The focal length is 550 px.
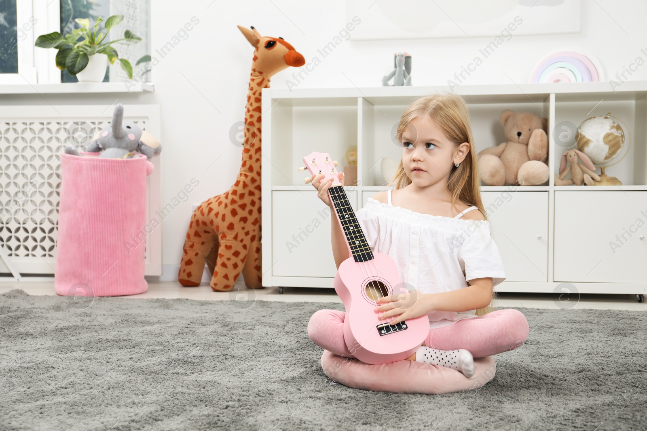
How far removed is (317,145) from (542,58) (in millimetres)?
938

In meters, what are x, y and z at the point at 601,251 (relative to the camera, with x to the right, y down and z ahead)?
(0.94, 0.12, 1.84)

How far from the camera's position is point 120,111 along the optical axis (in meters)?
2.01

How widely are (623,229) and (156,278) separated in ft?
5.94

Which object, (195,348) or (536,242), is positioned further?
(536,242)

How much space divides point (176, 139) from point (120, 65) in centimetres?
41

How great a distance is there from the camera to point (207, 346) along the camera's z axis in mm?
1243

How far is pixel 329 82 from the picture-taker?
2250 mm

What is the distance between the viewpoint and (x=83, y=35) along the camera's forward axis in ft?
7.38

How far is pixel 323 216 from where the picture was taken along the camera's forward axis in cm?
199

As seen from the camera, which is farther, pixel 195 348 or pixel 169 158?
pixel 169 158

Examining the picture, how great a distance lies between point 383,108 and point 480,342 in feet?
4.72

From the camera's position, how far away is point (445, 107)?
1.08 metres

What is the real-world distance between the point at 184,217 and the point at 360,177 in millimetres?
834

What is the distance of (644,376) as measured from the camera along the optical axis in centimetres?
103

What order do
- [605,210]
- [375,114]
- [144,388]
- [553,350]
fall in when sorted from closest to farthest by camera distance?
[144,388] < [553,350] < [605,210] < [375,114]

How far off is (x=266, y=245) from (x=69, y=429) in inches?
49.1

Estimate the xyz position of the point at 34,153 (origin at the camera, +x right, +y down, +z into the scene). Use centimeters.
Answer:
(-121, -26, 230)

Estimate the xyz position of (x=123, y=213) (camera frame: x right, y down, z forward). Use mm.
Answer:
(-722, -9, 1978)

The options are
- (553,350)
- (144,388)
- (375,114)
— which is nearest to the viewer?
(144,388)

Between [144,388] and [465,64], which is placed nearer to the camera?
[144,388]

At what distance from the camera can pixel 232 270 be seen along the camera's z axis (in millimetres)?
2078

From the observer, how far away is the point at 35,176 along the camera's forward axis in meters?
2.30
